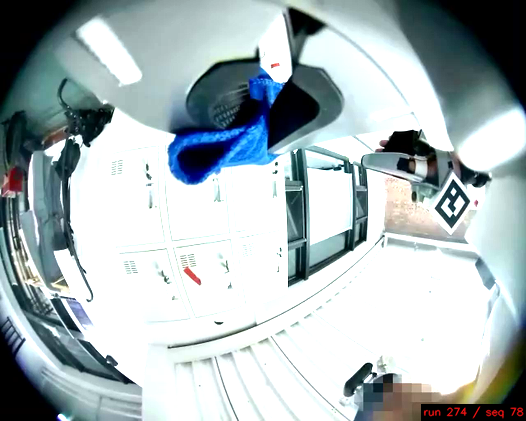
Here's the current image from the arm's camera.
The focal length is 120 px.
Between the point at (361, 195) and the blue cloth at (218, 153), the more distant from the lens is the point at (361, 195).
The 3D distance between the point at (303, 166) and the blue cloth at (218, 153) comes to 1.721 meters.
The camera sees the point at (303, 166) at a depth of 1.574 meters.
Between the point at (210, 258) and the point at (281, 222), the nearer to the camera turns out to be the point at (210, 258).
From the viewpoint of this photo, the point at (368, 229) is 2.769 meters away.
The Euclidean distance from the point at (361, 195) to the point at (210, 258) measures 3.517 meters.
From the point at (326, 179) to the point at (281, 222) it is 1.700 meters.
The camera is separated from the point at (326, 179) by 1.909 meters.
